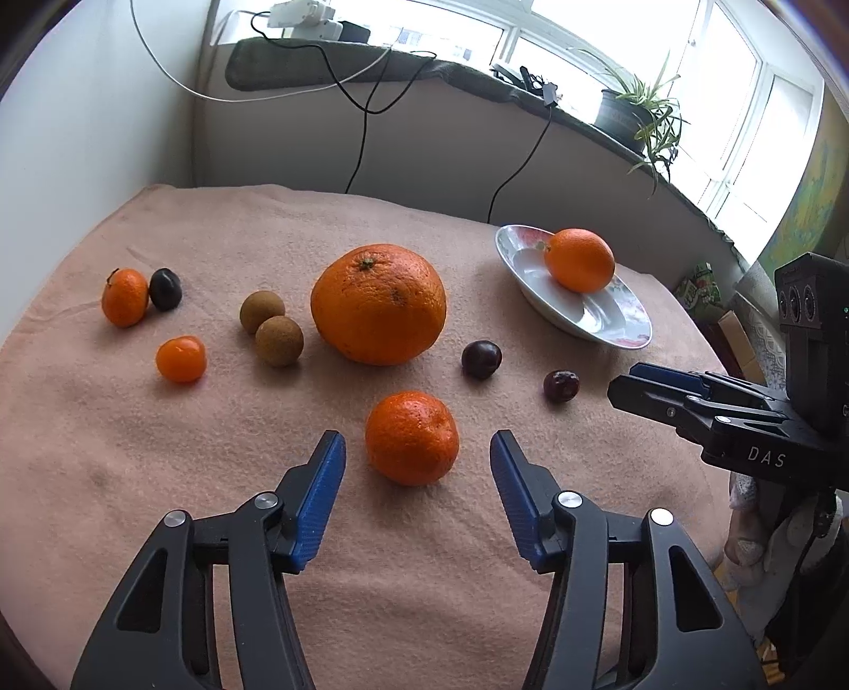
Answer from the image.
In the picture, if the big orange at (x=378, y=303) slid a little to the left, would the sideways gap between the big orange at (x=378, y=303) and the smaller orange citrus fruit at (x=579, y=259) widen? yes
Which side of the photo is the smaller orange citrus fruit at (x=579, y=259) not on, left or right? left
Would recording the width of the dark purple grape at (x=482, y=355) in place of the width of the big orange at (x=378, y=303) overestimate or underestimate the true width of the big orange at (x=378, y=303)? underestimate
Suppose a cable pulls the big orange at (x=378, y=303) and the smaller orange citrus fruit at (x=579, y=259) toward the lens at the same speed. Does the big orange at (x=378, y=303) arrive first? yes
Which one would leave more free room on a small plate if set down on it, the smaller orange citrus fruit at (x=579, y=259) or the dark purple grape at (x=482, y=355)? the dark purple grape
